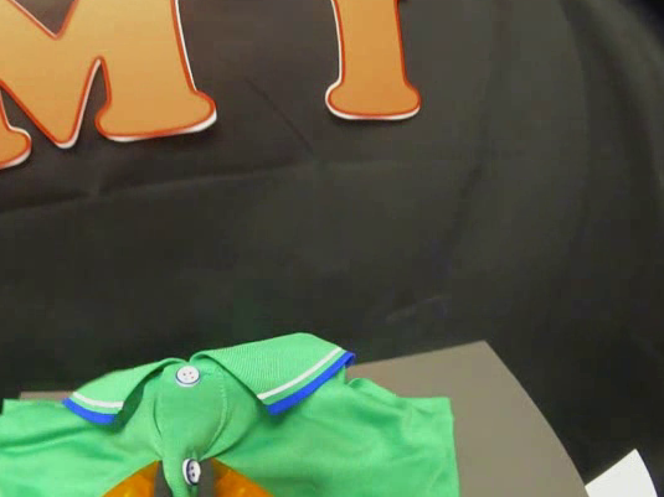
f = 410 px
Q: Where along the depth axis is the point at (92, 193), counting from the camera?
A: ~44.5 centimeters
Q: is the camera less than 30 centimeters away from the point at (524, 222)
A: No
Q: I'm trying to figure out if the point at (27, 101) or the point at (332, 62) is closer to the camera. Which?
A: The point at (27, 101)
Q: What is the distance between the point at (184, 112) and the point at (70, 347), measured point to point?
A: ~43.9 centimeters
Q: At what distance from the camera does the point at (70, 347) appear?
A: ~51.0 centimeters
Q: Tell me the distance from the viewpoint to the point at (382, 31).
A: ~49.0 centimeters
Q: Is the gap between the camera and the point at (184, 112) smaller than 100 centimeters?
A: Yes
